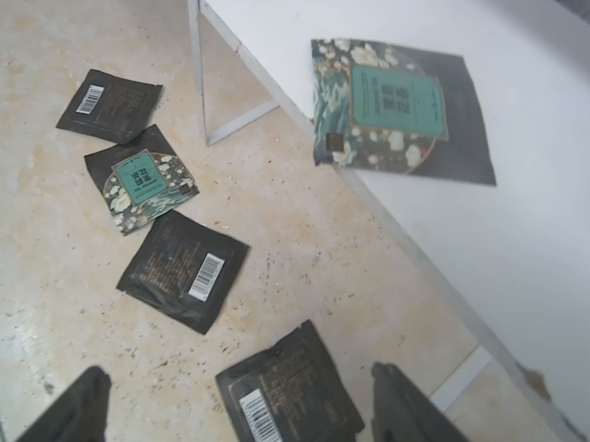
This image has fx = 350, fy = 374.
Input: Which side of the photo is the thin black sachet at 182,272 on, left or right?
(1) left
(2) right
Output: 1
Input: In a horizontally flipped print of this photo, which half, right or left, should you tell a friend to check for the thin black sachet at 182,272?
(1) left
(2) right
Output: 2
